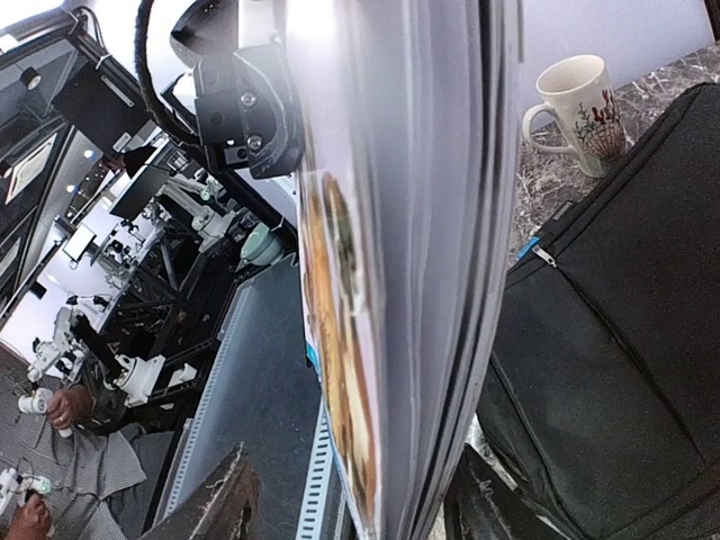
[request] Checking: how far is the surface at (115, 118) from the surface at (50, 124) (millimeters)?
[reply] 4139 millimetres
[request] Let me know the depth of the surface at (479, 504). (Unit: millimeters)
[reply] 69 millimetres
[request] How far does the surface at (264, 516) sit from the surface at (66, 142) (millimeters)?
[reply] 4774 millimetres
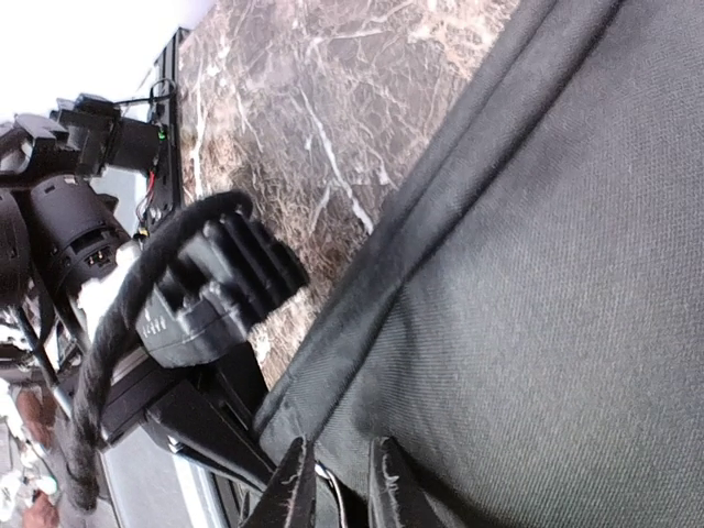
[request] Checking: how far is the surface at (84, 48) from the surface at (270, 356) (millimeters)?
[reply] 574 millimetres
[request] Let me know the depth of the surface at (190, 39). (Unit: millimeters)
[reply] 417 millimetres
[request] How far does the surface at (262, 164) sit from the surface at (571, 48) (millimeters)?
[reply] 250 millimetres
